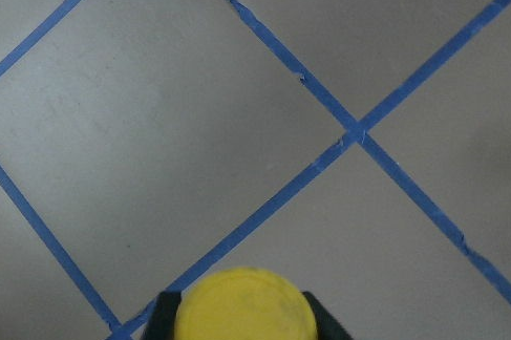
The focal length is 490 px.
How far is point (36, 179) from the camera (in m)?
0.409
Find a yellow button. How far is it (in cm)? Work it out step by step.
Pixel: (245, 328)
Edge pixels: (174, 332), (316, 332)
Size in pixels = 316 - 174 = 142 px
Actual size ≈ 3.8 cm
Depth = focal length × actual size / size in pixels = 490 × 3.8 / 142 = 13.1 cm
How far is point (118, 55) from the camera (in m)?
0.406
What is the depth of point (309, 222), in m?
0.369
